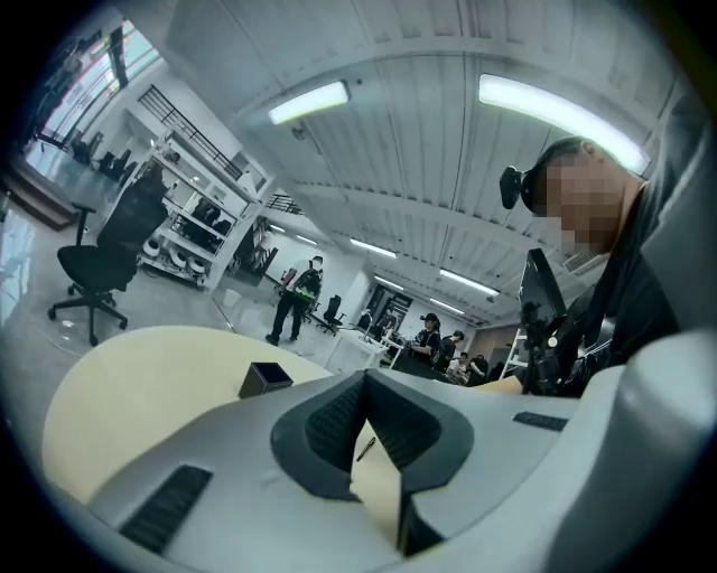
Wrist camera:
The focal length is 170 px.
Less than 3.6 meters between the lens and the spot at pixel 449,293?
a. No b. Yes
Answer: a.
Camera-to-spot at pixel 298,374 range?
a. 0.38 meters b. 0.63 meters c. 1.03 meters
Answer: b.
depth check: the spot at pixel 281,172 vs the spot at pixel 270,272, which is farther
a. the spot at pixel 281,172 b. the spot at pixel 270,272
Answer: b.
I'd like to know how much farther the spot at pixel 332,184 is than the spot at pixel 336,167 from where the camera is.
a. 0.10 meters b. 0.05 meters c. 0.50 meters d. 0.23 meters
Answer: c.
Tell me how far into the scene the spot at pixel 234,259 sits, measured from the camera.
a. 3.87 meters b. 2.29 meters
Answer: a.
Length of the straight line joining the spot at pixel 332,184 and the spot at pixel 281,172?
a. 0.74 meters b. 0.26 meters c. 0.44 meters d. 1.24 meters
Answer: d.
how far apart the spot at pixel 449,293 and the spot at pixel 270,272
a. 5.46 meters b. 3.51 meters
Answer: a.
